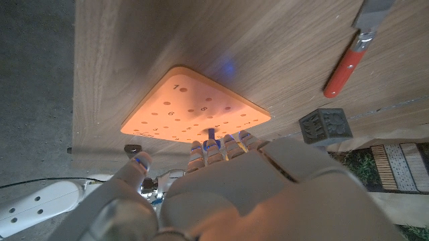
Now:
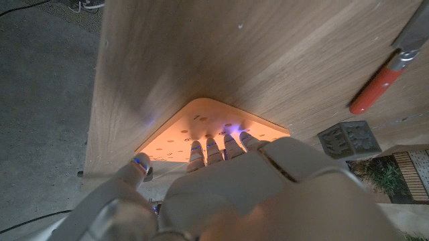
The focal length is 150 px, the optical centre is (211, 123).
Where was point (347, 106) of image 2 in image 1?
[322, 89]
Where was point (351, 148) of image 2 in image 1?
[325, 133]
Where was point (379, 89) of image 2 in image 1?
[346, 71]
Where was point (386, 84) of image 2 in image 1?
[350, 66]
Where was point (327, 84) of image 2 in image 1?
[299, 63]
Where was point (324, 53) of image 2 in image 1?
[291, 28]
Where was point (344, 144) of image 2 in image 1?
[320, 129]
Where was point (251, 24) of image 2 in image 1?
out of view
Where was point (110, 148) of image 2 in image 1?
[97, 119]
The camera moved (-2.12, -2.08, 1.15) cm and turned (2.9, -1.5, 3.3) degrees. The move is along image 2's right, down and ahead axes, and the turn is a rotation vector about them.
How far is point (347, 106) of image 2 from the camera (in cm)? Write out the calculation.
Match in image 1: (322, 89)
Lens distortion: small
With the camera's turn undone = (322, 89) rotated by (-2.9, 1.5, -3.3) degrees = (325, 90)
Shift in x = 325 - 347 = -22 px
Pixels from centre = 325 - 211 = 114 px
Depth = (focal length · move right - pixels from centre · move ahead) / shift = (150 · (-2.12) - 114 · 1.15) / (-22) = (-318 - 131.1) / (-22) = -449.1 / (-22) = 20.4 cm
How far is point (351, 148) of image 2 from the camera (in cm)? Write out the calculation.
Match in image 1: (325, 133)
Lens distortion: small
With the camera's turn undone = (325, 133) rotated by (-2.9, 1.5, -3.3) degrees = (332, 134)
Shift in x = 332 - 351 = -19 px
Pixels from centre = 332 - 211 = 121 px
Depth = (focal length · move right - pixels from centre · move ahead) / shift = (150 · (-2.12) - 121 · 1.15) / (-19) = (-318 - 139.15) / (-19) = -457.15 / (-19) = 24.1 cm
